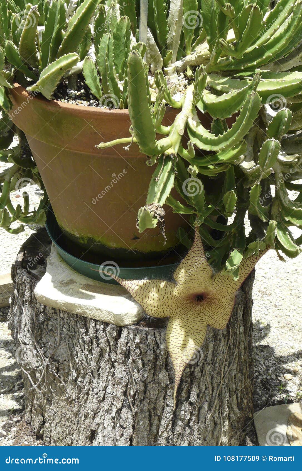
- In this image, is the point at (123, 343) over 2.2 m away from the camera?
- no
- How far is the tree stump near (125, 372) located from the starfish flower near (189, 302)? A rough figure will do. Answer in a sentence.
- The real-world distance between the tree stump near (125, 372) and the starfish flower near (189, 302) is approximately 0.14 m.
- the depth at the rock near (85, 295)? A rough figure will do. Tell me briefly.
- The rock near (85, 295) is at a depth of 1.07 m.
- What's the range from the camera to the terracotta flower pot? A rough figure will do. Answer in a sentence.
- The distance between the lens and the terracotta flower pot is 1.00 m.
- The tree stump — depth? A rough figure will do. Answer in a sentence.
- The picture puts the tree stump at a depth of 1.08 m.
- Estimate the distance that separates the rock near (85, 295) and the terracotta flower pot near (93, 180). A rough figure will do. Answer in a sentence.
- Taking depth into account, the rock near (85, 295) and the terracotta flower pot near (93, 180) are 0.18 m apart.
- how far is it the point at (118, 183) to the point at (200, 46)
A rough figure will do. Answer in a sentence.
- The estimated distance from the point at (200, 46) to the point at (118, 183) is 0.22 m.
